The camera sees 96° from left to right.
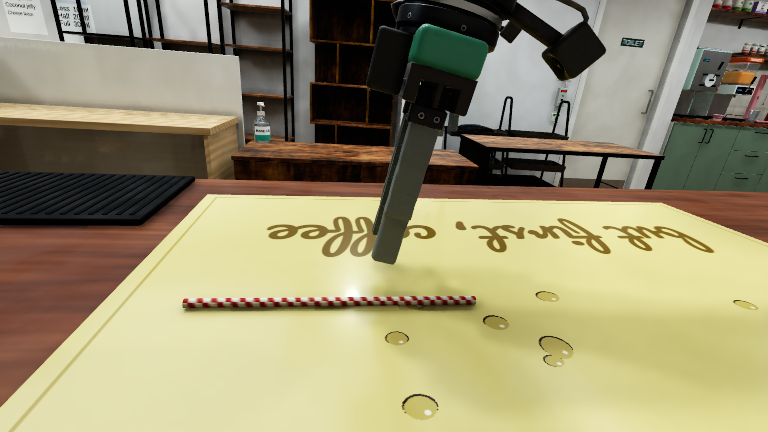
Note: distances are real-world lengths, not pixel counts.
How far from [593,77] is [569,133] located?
563 millimetres

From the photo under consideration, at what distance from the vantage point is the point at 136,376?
175mm

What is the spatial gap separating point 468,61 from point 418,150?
56mm

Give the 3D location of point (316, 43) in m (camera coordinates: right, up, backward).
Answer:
(-0.556, 1.421, -2.880)

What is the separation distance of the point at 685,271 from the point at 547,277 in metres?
0.146

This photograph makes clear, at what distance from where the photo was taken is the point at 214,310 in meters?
0.226

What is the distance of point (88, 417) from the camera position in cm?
15.3

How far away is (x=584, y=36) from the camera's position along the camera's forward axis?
205 millimetres

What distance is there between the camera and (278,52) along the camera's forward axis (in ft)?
9.793

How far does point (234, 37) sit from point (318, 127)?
3.216 feet

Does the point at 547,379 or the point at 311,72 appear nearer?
the point at 547,379

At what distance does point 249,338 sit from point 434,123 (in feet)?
0.549

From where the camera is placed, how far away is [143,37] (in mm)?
2691

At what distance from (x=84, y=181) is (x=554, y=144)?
1780mm

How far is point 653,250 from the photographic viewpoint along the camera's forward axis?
368 millimetres

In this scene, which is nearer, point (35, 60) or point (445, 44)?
point (445, 44)

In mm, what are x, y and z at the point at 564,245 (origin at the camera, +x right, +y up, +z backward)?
(188, -31, -364)

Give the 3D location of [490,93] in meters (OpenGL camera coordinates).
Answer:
(1.007, 1.159, -3.306)

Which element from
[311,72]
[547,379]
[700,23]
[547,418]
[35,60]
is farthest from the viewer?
[700,23]

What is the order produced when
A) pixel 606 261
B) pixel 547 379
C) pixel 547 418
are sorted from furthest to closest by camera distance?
pixel 606 261 → pixel 547 379 → pixel 547 418

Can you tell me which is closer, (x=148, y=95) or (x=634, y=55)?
(x=148, y=95)

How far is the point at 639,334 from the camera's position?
0.771 feet

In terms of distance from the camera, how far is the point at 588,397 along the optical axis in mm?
183
